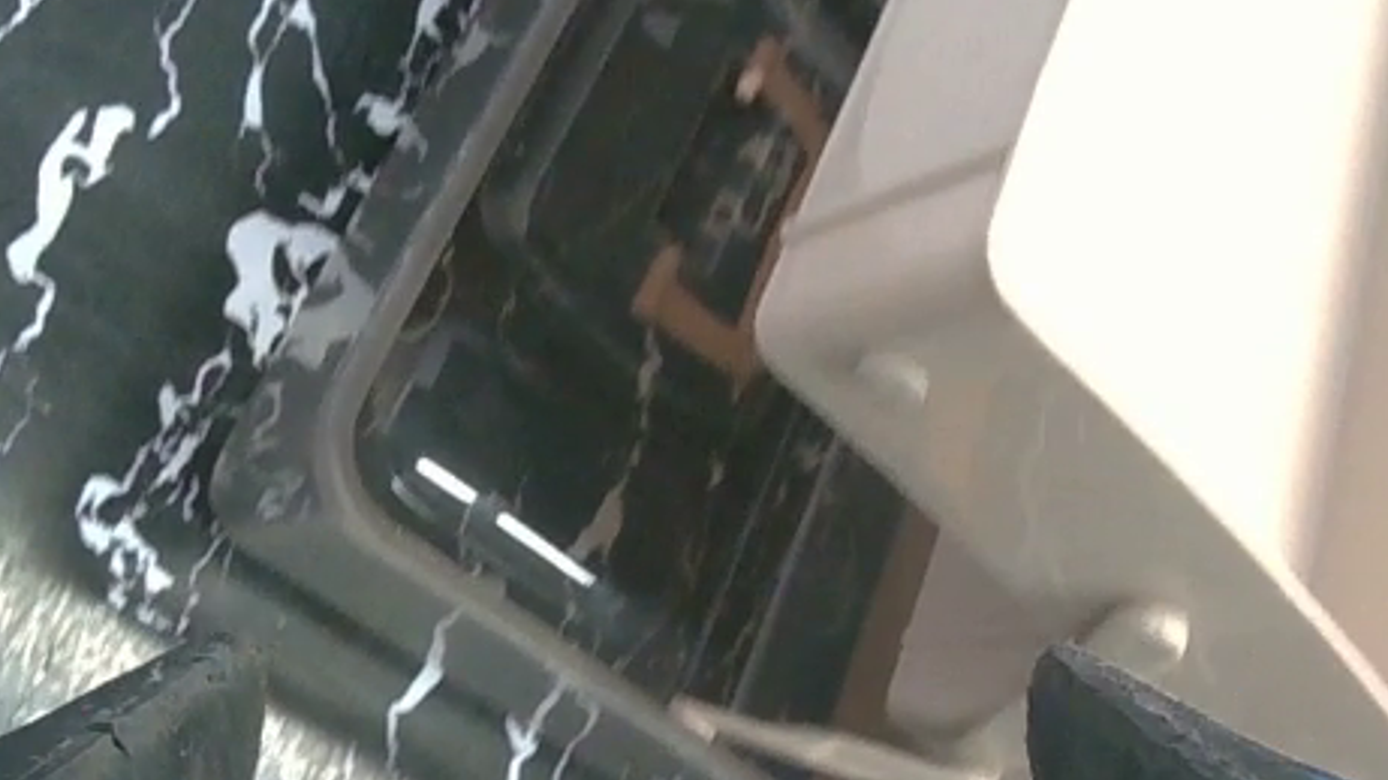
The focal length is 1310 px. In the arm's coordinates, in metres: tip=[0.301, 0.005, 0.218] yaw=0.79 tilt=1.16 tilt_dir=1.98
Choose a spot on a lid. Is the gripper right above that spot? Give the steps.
Lid: pixel (615, 377)
Going straight down, the gripper lands at: (77, 681)
Error right in the picture ≈ 0.158 m
Error up in the picture ≈ 0.098 m
Picture right, in the arm's axes = (cos(yaw), sin(yaw)) = (cos(0.79), sin(0.79)) = (0.704, 0.710)
Picture up, in the arm's axes = (-sin(yaw), cos(yaw)) = (-0.710, 0.704)
Move = error right × picture right + error up × picture up = 0.158 × (0.704, 0.710) + 0.098 × (-0.710, 0.704) = (0.042, 0.181) m
Goal = tip + move = (0.301, 0.005) + (0.042, 0.181) = (0.343, 0.186) m
Length of the move = √(0.042² + 0.181²) = 0.186 m
Lined up (within 0.02 m)? 0.186 ≥ 0.02, so no
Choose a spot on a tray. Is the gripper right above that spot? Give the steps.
Tray: pixel (1244, 203)
Going straight down, the gripper lands at: (77, 681)
Error right in the picture ≈ 0.177 m
Error up in the picture ≈ 0.103 m
Picture right, in the arm's axes = (cos(yaw), sin(yaw)) = (cos(0.79), sin(0.79)) = (0.704, 0.710)
Picture up, in the arm's axes = (-sin(yaw), cos(yaw)) = (-0.710, 0.704)
Move = error right × picture right + error up × picture up = 0.177 × (0.704, 0.710) + 0.103 × (-0.710, 0.704) = (0.051, 0.198) m
Goal = tip + move = (0.301, 0.005) + (0.051, 0.198) = (0.352, 0.203) m
Length of the move = √(0.051² + 0.198²) = 0.204 m
Lined up (within 0.02 m)? 0.204 ≥ 0.02, so no
